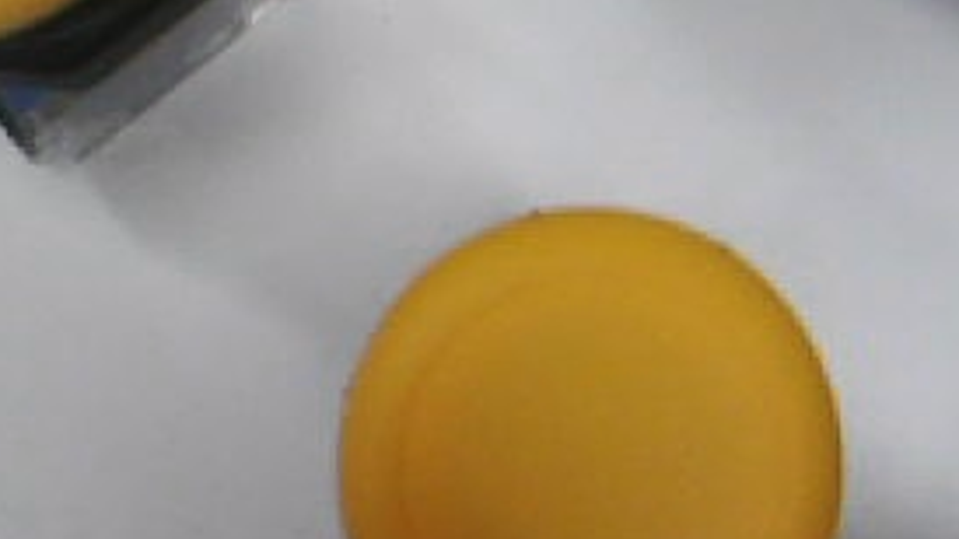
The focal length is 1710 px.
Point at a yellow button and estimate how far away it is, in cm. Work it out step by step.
Location: (589, 456)
Opposite edges: (341, 469), (838, 469)
Apparent span = 838 − 341 = 497 px
Physical span ≈ 3.7 cm
Distance from the camera = focal length × physical span ÷ apparent span = 1710 × 3.7 ÷ 497 = 12.7 cm
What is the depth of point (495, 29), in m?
0.202
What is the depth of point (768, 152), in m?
0.202
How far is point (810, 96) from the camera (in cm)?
20.3
